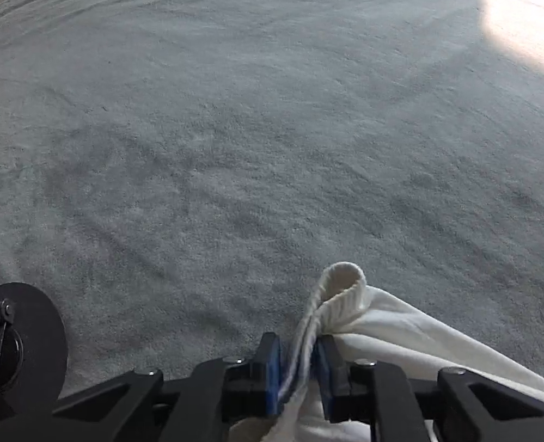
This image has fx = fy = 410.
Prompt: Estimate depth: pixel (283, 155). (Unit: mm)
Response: 244 millimetres

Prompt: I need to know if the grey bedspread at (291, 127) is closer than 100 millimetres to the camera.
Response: nope

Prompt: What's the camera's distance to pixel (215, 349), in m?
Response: 0.169 metres

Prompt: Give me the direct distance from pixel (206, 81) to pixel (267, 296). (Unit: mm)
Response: 195 millimetres

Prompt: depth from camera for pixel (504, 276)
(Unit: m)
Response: 0.185 metres

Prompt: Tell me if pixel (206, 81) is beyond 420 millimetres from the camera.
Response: nope

